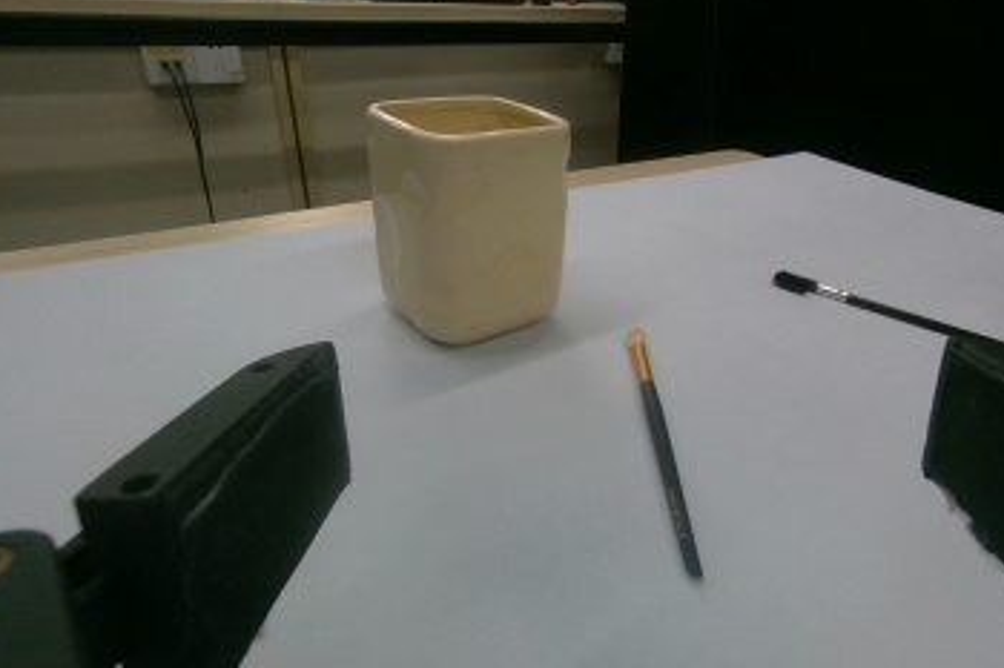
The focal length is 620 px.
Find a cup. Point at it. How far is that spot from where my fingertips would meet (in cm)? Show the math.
Where the fingertips would meet: pixel (628, 364), depth ≈ 11.4 cm
Cup: pixel (466, 153), depth ≈ 27.0 cm
Ahead = object depth - fingertip depth = 27.0 - 11.4 = 15.6 cm
Right of the fingertips ≈ -5.7 cm
Down from the fingertips ≈ -8.1 cm
Distance = √(ahead² + right² + down²) = √(15.6² + (-5.7)² + (-8.1)²) = 18.5 cm
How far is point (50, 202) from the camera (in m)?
1.19
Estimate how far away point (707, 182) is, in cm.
61.3
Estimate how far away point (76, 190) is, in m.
1.20
